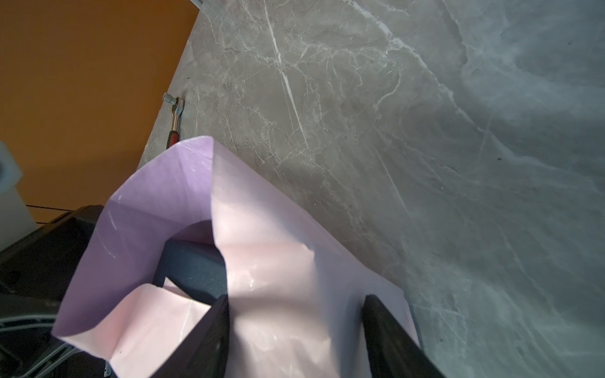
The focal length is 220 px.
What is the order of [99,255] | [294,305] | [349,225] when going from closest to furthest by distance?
[294,305], [99,255], [349,225]

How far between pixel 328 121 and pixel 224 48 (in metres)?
0.322

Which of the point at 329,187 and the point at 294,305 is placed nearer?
the point at 294,305

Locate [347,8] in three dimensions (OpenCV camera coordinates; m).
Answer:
(0.057, -0.214, 0.271)

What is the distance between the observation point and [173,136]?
0.438 m

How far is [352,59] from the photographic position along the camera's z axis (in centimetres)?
25.0

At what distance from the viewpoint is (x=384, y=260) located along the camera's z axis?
187 mm

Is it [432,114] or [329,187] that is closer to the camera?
[432,114]

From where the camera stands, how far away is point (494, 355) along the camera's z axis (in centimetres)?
14.2

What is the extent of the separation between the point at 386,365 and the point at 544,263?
13.7 centimetres

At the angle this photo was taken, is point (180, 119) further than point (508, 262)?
Yes

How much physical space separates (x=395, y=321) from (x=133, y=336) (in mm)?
144

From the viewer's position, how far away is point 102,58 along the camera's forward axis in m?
0.481

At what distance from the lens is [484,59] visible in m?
0.178

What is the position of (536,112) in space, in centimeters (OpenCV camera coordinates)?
(16.3, -5.0, 15.4)

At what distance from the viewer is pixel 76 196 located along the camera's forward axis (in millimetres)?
521

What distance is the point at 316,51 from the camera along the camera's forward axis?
0.284 m

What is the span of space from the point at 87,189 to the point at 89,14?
37.4 centimetres

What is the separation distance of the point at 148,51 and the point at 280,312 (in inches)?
27.81

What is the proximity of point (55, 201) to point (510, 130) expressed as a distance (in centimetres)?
80.7

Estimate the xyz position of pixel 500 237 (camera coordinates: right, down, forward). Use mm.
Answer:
(133, 31, 151)

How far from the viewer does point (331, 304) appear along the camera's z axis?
7.9 cm

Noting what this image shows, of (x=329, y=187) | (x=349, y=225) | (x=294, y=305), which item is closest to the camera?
(x=294, y=305)
